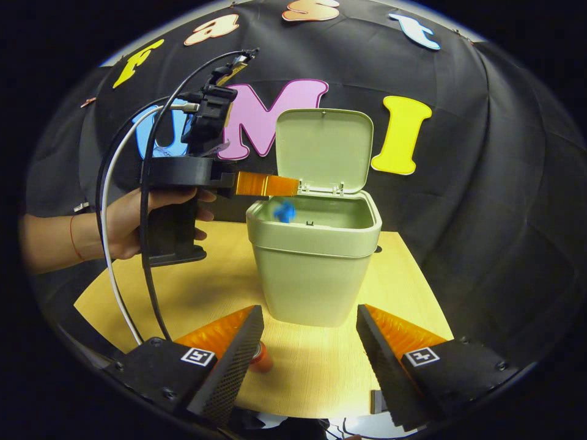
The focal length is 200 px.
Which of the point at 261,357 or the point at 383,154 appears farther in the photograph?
the point at 383,154

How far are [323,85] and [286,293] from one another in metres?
0.60

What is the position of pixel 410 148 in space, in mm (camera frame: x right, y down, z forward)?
(365, -263, 501)

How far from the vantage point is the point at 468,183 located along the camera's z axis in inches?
19.59

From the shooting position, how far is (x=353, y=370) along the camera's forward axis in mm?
253

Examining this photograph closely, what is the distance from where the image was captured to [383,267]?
1.748 feet

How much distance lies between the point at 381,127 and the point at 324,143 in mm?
273

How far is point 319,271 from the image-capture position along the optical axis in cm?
27.1

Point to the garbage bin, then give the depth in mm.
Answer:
(314, 268), 270 mm

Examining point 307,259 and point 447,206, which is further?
point 447,206

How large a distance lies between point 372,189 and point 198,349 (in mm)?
667

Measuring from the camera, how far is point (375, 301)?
0.42 meters

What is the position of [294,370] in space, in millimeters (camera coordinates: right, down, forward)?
(-8, 322, 263)

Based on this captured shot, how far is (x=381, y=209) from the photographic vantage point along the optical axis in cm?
66.6

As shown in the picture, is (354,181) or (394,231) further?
(394,231)

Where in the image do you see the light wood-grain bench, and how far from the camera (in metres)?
(321,361), 0.281 metres

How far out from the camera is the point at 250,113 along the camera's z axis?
1.667 feet

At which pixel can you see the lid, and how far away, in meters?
(323, 149), 0.370 meters

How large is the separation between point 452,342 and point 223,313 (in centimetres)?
47.3

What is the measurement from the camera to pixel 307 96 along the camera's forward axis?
0.46 metres

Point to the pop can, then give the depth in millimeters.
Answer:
(262, 359), 222 millimeters
